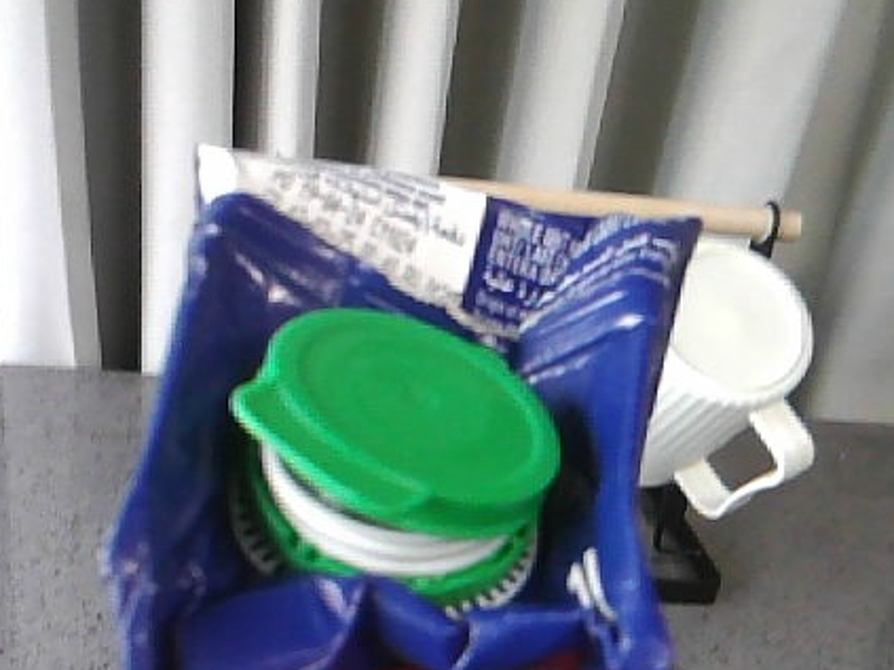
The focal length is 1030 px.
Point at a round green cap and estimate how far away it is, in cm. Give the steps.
Position in the image: (408, 423)
Edge pixels: (263, 365), (548, 484)
Span in pixels = √((548 - 263)² + (484 - 365)²) = 309 px
Actual span ≈ 2.5 cm
Depth = focal length × actual span / span in pixels = 1030 × 2.5 / 309 = 8.3 cm
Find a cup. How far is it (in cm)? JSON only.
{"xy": [738, 351], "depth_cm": 40.8}
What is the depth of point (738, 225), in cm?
45.8
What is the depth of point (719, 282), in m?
0.417
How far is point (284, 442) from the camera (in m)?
0.079
